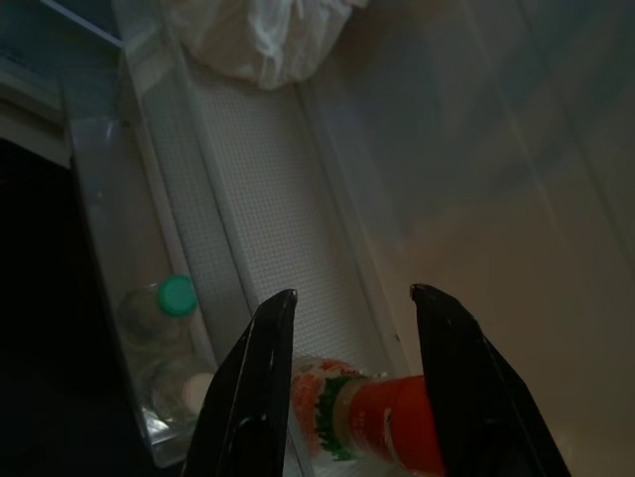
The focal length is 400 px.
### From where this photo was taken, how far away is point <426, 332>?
Maybe 9.8 cm.

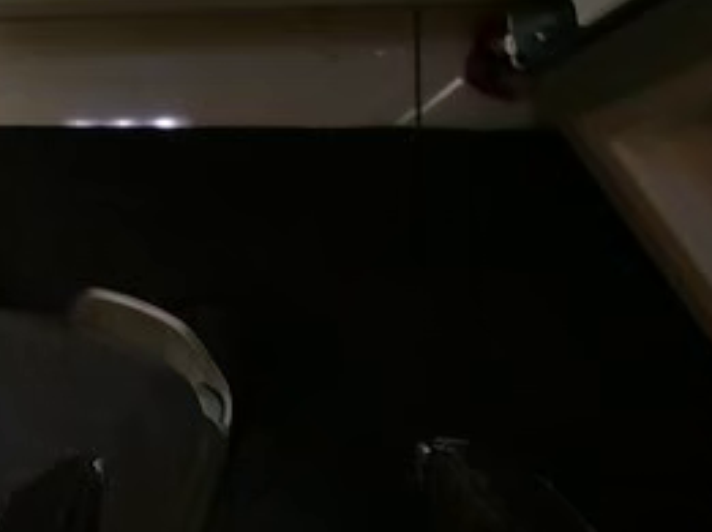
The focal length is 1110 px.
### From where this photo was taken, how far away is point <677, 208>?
Maybe 56.5 cm.

